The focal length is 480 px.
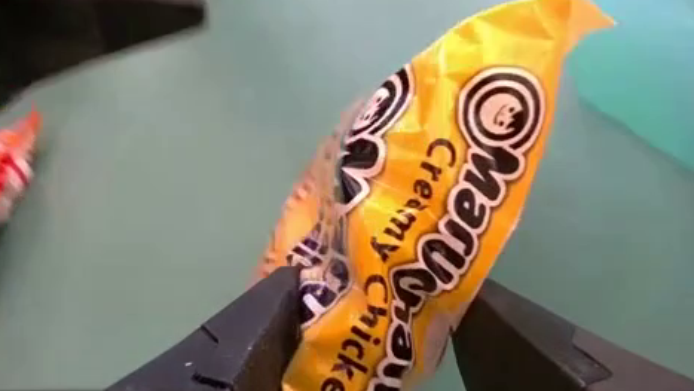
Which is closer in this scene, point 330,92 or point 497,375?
point 497,375

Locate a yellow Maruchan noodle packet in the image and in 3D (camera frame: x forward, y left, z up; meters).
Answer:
(461, 168), at (0.083, -0.019, 0.004)

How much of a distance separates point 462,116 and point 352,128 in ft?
0.07

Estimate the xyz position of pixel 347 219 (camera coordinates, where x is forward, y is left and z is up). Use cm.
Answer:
(8.9, 0.0, -0.4)

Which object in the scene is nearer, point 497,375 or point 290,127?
point 497,375

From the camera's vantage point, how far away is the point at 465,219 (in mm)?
83

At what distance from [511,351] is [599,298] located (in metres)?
0.09

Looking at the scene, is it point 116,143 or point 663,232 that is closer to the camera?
point 663,232

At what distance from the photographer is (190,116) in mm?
336

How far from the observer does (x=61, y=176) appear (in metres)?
0.38

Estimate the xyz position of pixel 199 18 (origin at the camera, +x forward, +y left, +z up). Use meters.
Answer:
(0.176, 0.053, 0.064)

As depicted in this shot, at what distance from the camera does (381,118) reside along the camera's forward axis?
93mm

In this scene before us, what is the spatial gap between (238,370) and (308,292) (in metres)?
0.04

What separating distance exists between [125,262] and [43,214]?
0.13 meters

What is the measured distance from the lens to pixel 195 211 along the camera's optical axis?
0.27m

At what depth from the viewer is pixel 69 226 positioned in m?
0.33

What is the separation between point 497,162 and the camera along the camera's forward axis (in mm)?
82

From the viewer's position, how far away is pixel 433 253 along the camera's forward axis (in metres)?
0.08
